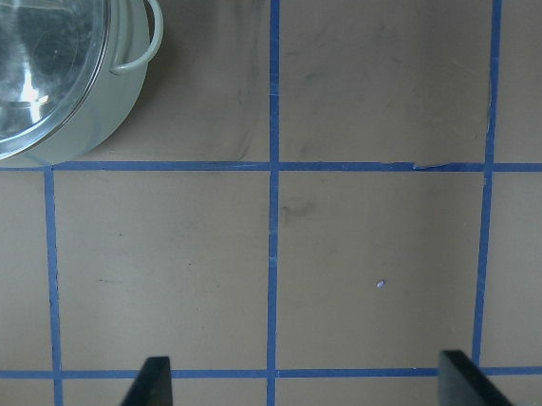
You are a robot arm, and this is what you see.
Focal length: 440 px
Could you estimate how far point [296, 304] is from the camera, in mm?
Around 498 millimetres

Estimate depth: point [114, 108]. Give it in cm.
Around 39.0 centimetres

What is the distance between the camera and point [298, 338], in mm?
Around 503 millimetres

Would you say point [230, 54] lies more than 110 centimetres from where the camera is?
No

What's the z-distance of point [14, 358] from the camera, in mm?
Around 499 millimetres

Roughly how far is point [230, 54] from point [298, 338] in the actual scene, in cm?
Around 32.3 centimetres

